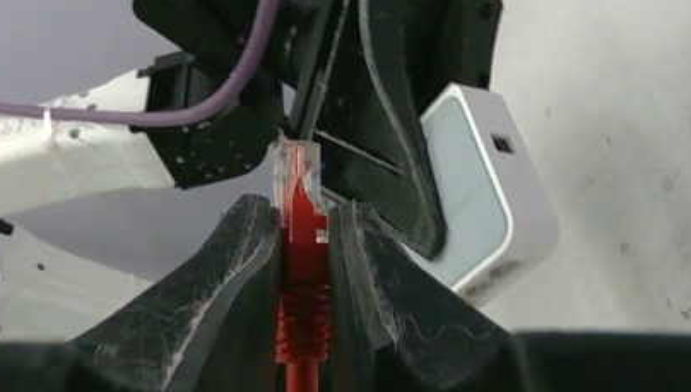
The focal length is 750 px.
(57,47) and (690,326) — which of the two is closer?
(690,326)

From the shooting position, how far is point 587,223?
1.634 ft

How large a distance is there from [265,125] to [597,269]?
23.0 centimetres

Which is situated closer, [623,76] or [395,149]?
[395,149]

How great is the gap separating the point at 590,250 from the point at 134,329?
445 mm

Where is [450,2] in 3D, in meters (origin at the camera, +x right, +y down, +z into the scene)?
(0.048, -0.088, 0.333)

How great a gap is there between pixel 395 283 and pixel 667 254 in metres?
0.383

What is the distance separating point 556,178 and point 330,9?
0.276 metres

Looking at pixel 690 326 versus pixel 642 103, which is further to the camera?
pixel 642 103

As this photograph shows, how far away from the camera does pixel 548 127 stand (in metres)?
0.558

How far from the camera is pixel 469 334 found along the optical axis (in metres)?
0.081

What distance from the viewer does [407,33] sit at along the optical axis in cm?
32.6

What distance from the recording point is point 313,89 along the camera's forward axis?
0.326m

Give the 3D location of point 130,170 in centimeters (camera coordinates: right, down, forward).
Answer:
(-12.9, -1.6, 44.2)

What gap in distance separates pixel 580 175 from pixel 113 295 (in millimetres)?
361

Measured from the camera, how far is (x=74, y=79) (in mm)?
779

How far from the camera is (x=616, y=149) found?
49.2 cm

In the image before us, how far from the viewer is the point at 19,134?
17.49 inches

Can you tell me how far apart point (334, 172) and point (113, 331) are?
0.249 meters

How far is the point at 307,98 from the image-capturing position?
0.330 metres

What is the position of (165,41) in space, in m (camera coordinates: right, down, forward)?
(-0.188, -0.160, 0.757)

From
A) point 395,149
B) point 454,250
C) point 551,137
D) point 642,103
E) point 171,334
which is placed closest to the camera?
point 171,334

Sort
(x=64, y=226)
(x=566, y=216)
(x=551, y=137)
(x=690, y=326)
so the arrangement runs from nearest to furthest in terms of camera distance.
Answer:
(x=690, y=326) < (x=566, y=216) < (x=551, y=137) < (x=64, y=226)
